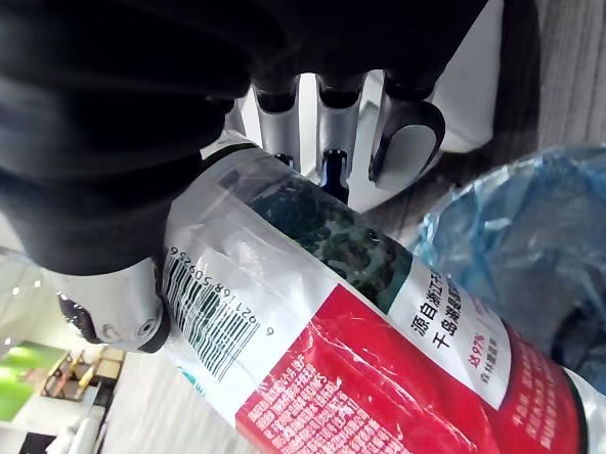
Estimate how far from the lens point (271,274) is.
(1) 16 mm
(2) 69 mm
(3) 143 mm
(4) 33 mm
2
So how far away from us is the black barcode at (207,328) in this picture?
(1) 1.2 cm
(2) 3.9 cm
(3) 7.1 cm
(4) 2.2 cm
3
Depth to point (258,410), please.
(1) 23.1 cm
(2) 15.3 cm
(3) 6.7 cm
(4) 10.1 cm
3
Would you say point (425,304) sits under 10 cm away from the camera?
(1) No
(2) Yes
2
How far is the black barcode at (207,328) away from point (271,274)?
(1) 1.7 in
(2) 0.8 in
2
